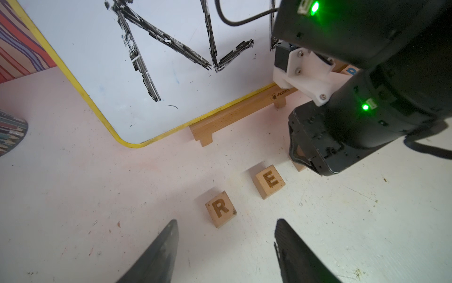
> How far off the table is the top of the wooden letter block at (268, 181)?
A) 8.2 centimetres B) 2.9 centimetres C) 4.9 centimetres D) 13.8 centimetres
B
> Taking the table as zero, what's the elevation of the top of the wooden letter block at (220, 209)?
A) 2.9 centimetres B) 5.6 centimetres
A
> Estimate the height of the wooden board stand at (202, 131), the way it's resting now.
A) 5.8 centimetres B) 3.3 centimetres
A
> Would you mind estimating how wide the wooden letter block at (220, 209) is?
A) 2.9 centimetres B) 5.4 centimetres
A
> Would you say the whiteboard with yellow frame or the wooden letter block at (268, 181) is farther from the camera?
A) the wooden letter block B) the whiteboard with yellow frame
A
